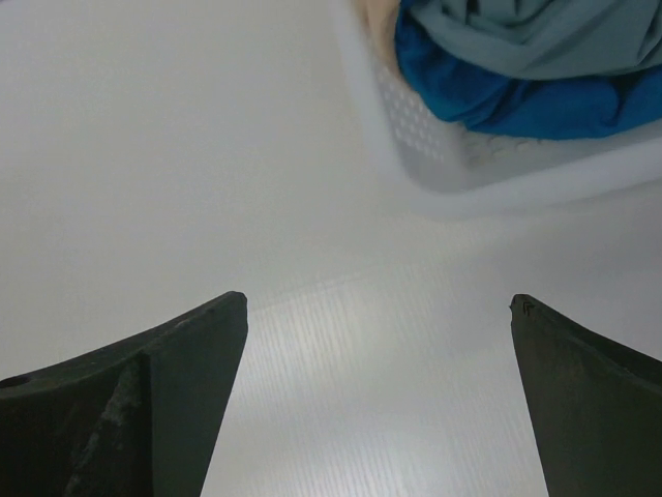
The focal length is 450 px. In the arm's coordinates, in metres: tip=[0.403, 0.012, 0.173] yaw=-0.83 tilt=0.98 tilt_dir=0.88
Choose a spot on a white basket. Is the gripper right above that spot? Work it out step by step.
White basket: pixel (433, 155)
Spot straight below the gripper: (434, 296)
Error right in the picture ≈ 0.008 m
Error up in the picture ≈ 0.077 m
Picture right, in the arm's axes = (cos(yaw), sin(yaw)) = (cos(-0.83), sin(-0.83)) = (0.675, -0.738)
Picture up, in the arm's axes = (-sin(yaw), cos(yaw)) = (0.738, 0.675)
Move = error right × picture right + error up × picture up = 0.008 × (0.675, -0.738) + 0.077 × (0.738, 0.675) = (0.062, 0.046) m
New position = tip + move = (0.403, 0.012) + (0.062, 0.046) = (0.465, 0.058) m
Distance to move = √(0.062² + 0.046²) = 0.077 m
Lined up (within 0.02 m)? 0.077 ≥ 0.02, so no
